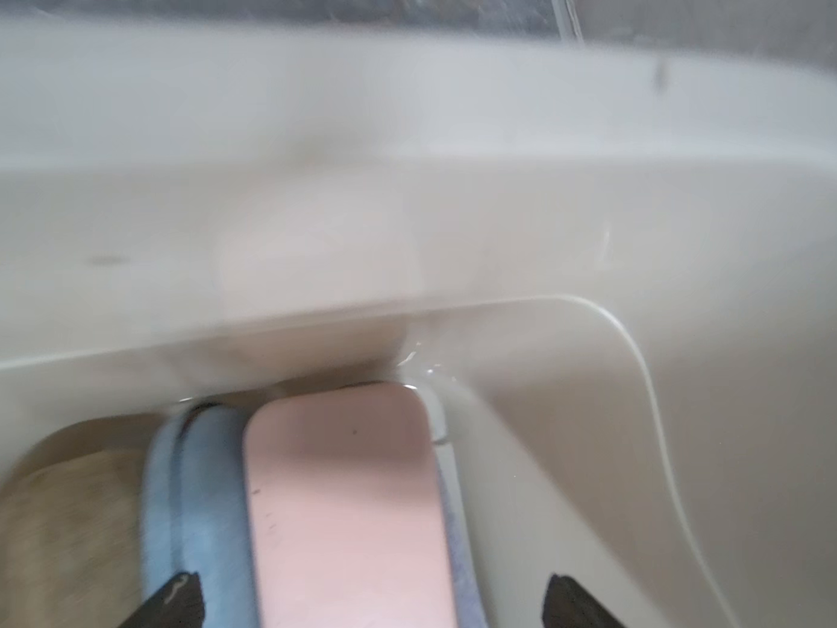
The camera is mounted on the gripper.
**Question:** Please estimate the fingertips' distance from the tan case at <59, 519>. Measure in cm.
**Answer:** 10.5 cm

**Question:** how far sideways is the pink case at <349, 531> from the tool tip
Measure in cm.
**Answer:** left by 1.1 cm

**Question:** Distance, please: fingertips to the blue case at <200, 501>. Measure in cm.
**Answer:** 6.9 cm

